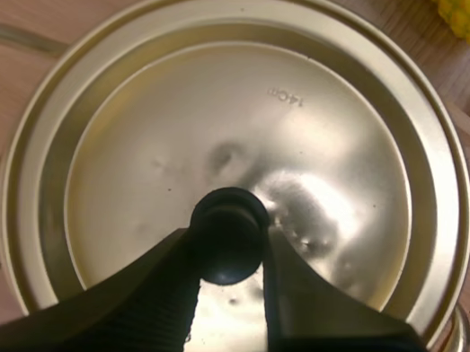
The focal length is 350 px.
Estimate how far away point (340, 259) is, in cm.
13.9
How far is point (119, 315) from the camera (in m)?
0.069
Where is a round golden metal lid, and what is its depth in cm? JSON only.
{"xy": [258, 87], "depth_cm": 13.6}
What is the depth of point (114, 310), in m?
0.069
